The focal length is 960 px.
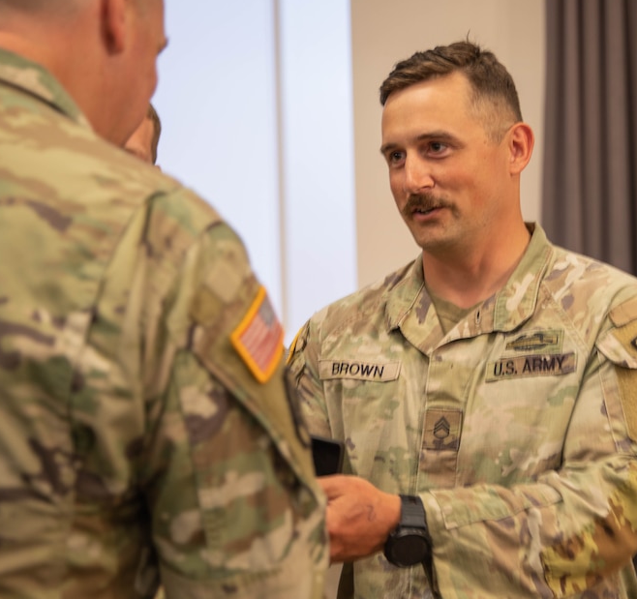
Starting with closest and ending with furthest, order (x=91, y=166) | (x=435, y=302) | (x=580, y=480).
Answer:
(x=91, y=166) → (x=580, y=480) → (x=435, y=302)

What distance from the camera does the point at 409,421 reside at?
1557 mm

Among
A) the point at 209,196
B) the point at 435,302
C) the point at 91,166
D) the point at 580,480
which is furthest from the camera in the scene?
the point at 209,196

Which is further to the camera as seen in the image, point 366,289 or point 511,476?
point 366,289

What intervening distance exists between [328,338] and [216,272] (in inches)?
35.9

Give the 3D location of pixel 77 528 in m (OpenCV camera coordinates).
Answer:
(-0.20, 0.19, 0.80)

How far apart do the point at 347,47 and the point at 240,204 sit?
0.78 m

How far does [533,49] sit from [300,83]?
41.4 inches

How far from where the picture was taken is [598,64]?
4.04m

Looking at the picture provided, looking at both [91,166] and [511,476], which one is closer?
[91,166]

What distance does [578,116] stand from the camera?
4.05 metres

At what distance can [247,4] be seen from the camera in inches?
151

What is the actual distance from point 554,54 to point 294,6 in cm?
112

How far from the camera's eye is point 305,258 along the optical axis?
12.7 ft

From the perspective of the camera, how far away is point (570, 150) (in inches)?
158

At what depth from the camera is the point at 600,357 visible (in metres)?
1.45

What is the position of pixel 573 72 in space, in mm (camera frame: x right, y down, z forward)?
(1064, -949, 3988)

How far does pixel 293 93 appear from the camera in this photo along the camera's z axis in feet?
12.7

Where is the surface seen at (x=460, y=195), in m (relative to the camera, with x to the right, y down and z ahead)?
(0.24, -0.18, 1.66)

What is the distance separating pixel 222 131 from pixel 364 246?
2.70 feet

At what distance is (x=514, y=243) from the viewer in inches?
66.1

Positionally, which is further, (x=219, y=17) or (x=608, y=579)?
(x=219, y=17)

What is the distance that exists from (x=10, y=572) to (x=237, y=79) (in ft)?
10.7
